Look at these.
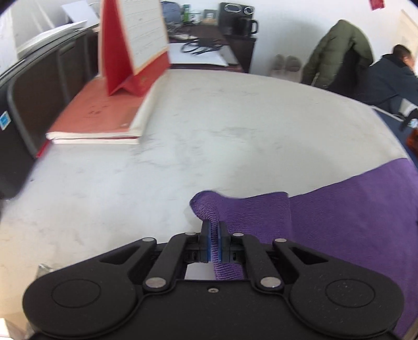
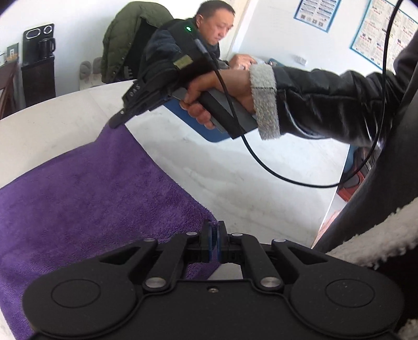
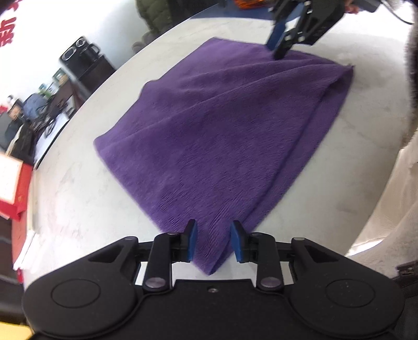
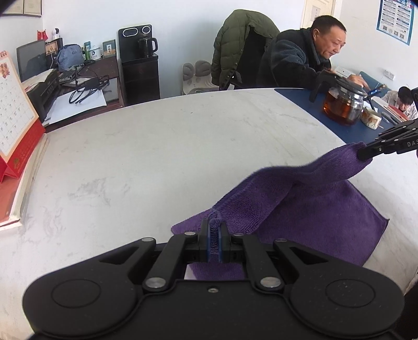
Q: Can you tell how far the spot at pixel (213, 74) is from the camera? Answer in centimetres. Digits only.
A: 132.0
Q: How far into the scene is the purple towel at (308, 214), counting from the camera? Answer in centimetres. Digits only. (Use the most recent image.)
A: 25.9
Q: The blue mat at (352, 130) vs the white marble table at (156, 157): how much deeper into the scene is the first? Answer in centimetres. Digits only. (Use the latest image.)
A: 14.2
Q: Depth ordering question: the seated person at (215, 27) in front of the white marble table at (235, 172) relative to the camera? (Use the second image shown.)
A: No.
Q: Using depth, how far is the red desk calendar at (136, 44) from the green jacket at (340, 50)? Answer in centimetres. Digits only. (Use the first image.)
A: 127.0
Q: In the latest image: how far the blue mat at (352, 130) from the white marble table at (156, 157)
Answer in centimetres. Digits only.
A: 56.1
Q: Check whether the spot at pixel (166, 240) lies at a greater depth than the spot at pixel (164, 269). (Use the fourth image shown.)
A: Yes.
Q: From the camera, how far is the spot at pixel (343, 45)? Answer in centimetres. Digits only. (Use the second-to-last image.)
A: 22.3
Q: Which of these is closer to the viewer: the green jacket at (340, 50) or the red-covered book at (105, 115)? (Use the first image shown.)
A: red-covered book
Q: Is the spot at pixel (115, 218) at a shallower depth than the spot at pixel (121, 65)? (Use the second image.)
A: Yes.
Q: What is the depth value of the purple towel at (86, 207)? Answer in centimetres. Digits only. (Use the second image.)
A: 20.3
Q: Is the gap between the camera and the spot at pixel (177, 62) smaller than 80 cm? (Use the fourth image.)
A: No.
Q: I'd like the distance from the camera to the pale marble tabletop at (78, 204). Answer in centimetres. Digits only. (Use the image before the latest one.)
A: 27.5
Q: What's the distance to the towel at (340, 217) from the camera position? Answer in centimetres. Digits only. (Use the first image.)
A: 22.7
